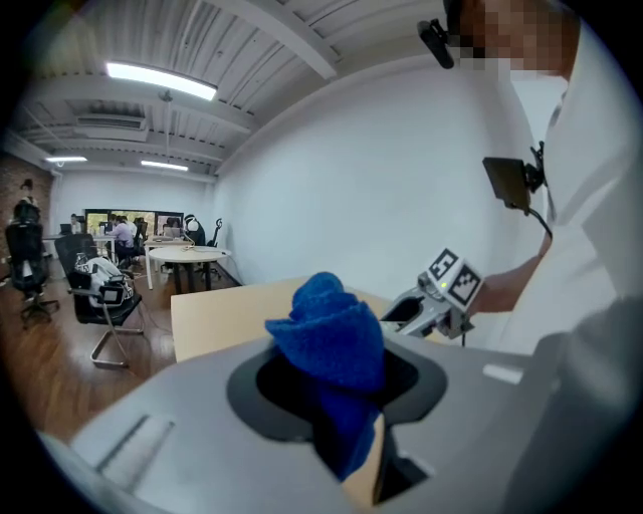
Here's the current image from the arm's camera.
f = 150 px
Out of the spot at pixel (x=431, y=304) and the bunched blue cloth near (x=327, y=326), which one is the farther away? spot at pixel (x=431, y=304)
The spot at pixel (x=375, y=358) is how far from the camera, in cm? 7.0
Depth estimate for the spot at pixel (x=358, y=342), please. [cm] 6.9
